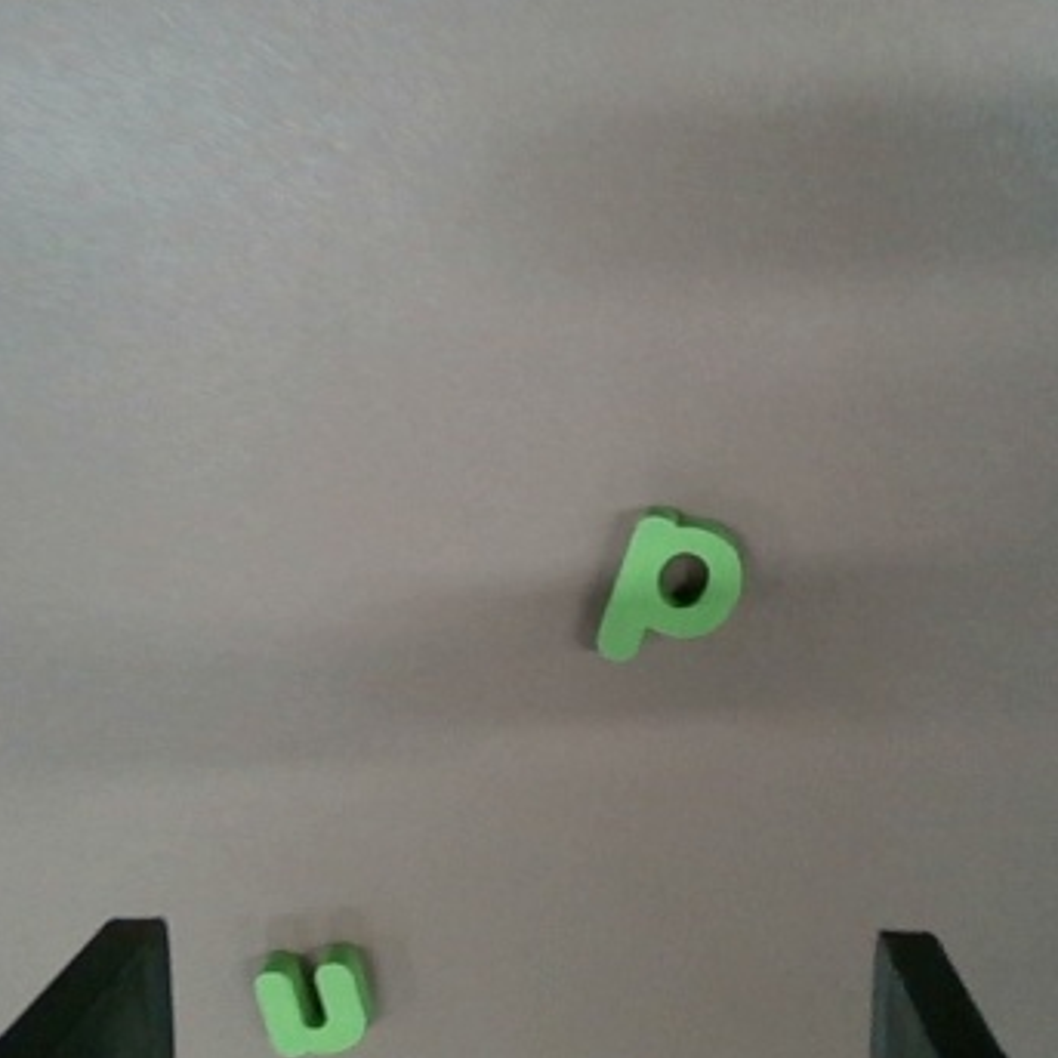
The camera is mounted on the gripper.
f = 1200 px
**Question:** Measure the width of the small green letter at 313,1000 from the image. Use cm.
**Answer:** Looks like 2.7 centimetres.

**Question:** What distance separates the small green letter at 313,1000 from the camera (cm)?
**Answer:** Around 28.2 centimetres.

